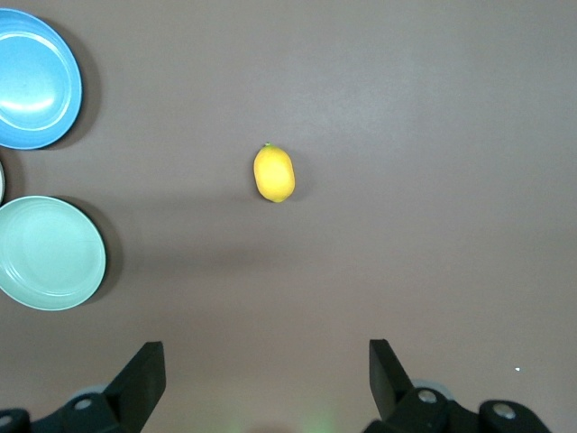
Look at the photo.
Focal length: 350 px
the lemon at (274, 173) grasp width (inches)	2
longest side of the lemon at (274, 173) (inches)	4
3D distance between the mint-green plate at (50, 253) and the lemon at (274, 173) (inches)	16
